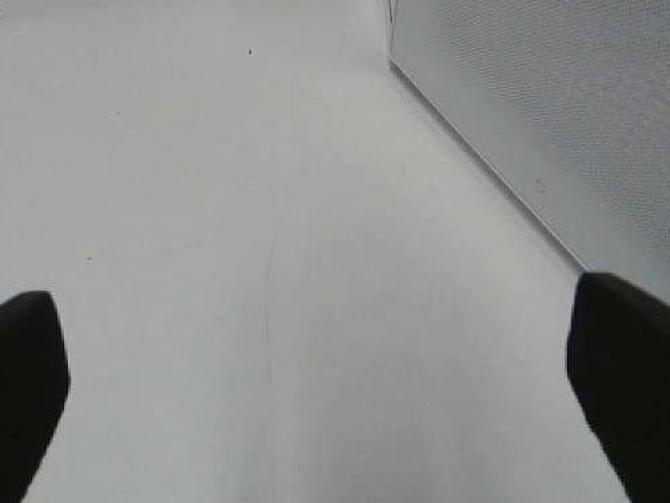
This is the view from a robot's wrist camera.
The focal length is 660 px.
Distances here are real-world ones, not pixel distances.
Q: So how far is the point at (519, 380) from the point at (563, 484)? Answer in a sentence.
A: That's roughly 5.8 centimetres.
Q: what depth is the point at (164, 138) at
Answer in a sentence.
A: That's 49.1 centimetres.
Q: What's the camera depth reading for the point at (247, 267)? Tell me briefly.
A: Depth: 42.7 centimetres.
Q: The point at (519, 380) and the point at (118, 147): which one is nearer to the camera? Tell me briefly.
A: Looks like the point at (519, 380).
